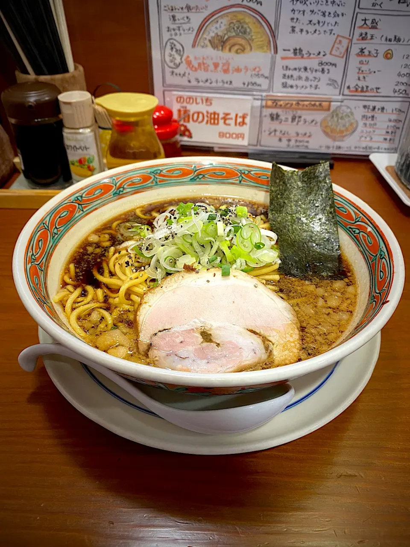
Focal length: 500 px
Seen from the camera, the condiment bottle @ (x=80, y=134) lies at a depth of 43 centimeters.
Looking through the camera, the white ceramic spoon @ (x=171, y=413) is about 25 centimeters away.
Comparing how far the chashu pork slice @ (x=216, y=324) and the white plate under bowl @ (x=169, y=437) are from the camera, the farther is the chashu pork slice.
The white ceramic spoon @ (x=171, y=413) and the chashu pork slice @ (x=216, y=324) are 7 centimeters apart.
